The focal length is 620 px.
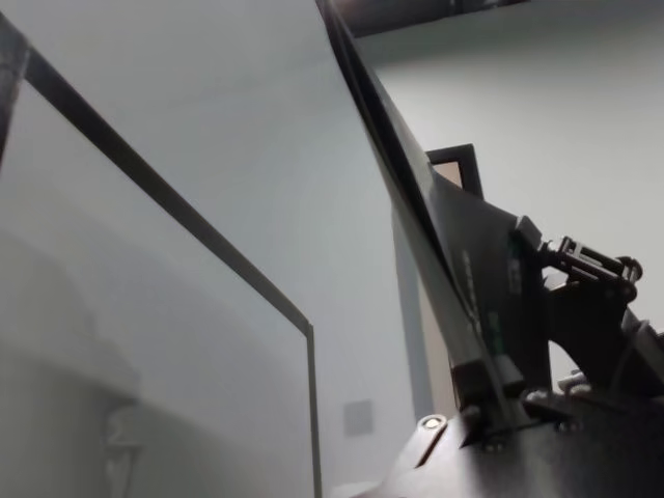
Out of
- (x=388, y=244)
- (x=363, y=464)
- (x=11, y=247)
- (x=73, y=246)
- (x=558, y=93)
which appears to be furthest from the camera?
(x=558, y=93)

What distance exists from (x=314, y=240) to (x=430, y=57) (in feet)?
5.775

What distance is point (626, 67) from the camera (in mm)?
1962

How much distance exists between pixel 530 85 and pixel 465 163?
1.186ft

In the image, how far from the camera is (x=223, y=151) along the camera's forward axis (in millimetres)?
369

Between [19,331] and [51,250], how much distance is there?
3.2cm

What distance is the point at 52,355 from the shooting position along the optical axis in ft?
0.672

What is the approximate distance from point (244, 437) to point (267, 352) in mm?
63

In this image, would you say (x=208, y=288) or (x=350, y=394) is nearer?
(x=208, y=288)

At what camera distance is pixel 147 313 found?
0.860 ft

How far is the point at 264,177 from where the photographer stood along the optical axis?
0.430 metres

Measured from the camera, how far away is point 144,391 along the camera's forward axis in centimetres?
25.1

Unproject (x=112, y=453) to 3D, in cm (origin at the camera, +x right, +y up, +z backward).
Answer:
(-8.1, -6.9, -22.6)

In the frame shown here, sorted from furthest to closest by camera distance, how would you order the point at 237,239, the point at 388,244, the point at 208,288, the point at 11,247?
the point at 388,244
the point at 237,239
the point at 208,288
the point at 11,247

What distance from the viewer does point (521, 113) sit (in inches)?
77.22

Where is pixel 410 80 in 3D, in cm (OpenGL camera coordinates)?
(23.7, 60.5, -209.9)

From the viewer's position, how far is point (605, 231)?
174.7 centimetres

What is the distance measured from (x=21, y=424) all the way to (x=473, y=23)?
2.218 metres

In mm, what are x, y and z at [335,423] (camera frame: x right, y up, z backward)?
(-3, -127, -487)

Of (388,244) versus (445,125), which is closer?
(388,244)

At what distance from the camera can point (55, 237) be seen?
21.6 centimetres

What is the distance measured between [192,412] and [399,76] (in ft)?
6.488

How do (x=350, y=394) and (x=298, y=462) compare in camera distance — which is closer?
(x=298, y=462)
